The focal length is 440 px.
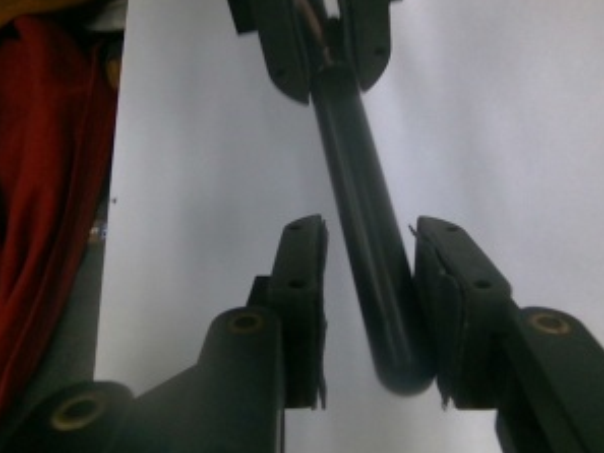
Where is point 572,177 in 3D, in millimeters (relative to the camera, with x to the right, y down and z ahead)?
(94, -17, 146)

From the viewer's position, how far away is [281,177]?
0.551ft

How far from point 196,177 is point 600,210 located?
0.480 feet

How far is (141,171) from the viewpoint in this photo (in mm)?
180

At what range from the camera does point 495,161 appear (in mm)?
152

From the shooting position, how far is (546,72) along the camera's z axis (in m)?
0.153

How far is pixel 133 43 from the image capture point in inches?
7.47

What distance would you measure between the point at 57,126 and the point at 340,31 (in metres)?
0.188

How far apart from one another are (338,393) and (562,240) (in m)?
0.093

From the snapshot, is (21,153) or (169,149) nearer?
(169,149)

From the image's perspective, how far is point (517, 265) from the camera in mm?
146

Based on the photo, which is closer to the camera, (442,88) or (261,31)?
(261,31)

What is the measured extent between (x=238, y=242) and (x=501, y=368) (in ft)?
0.377

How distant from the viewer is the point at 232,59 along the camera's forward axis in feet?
0.589

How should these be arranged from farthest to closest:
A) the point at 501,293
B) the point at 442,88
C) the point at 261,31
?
the point at 442,88 > the point at 261,31 > the point at 501,293

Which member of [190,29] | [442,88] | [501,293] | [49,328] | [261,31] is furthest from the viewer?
[49,328]

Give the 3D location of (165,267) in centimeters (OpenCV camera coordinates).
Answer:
(-5.1, 1.5, 17.2)

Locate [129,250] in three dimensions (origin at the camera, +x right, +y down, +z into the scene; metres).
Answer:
(-0.067, 0.009, 0.176)

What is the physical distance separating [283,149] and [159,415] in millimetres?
123

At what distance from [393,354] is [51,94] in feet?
0.813

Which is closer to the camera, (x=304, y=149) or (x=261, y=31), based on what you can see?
(x=261, y=31)

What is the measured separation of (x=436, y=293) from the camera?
0.080 meters

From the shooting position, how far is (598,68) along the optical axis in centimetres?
14.9
